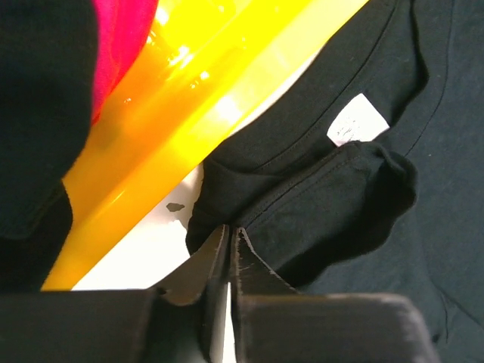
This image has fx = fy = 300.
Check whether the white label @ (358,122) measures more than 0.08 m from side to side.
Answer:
no
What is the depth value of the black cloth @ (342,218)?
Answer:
0.188 m
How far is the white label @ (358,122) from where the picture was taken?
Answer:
0.173 m
